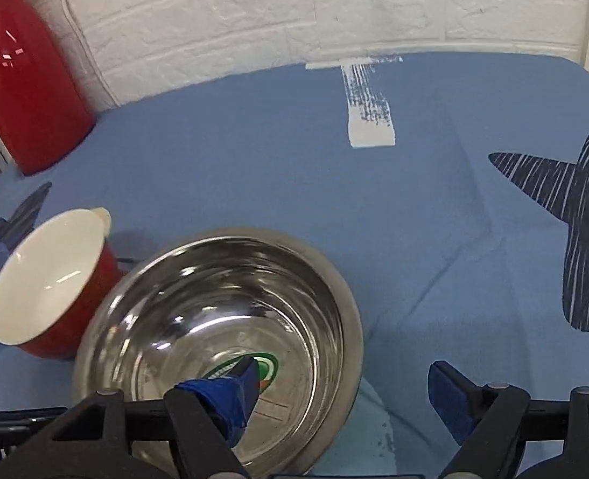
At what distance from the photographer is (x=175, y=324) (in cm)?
19.1

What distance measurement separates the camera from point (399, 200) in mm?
277

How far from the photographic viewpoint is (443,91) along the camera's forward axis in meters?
0.373

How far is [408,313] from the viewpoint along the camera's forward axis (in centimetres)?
21.5

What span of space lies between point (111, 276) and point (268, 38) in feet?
1.224

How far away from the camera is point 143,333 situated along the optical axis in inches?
7.34

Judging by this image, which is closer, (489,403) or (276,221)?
(489,403)

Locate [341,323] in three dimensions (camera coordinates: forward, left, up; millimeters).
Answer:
(149, -18, -31)

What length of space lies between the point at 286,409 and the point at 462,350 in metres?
0.102

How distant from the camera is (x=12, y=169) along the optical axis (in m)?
0.515

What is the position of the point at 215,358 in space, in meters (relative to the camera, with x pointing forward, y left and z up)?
(0.178, 0.037, -0.054)

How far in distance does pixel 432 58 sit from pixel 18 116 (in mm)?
539

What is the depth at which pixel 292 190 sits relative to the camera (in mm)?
309

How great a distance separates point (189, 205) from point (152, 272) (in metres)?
0.152

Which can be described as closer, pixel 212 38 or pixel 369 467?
pixel 369 467

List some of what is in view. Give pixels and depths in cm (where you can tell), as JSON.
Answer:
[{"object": "steel bowl", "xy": [219, 342], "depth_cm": 18.2}, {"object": "green sticker", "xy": [263, 367]}]

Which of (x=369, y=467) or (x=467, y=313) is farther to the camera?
(x=467, y=313)

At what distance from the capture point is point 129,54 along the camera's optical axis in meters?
0.489
